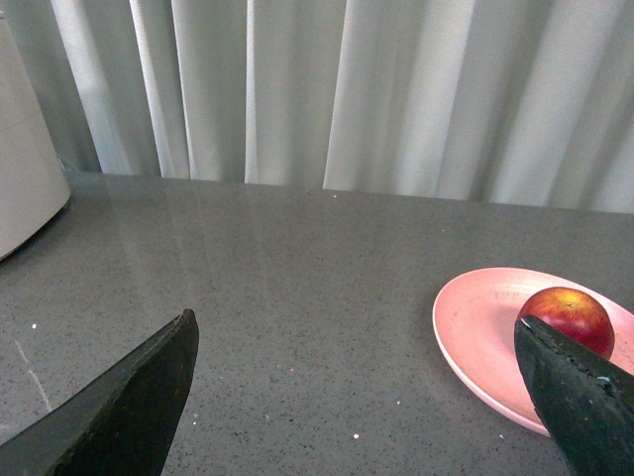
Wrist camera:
1. If a vertical line through the gripper splits the frame and I delete the piece lacking the apple, is it the right or left piece that gets deleted?
left
2. If the gripper is at the image centre, which way, right or left, must it move in the image to reach the apple?
right
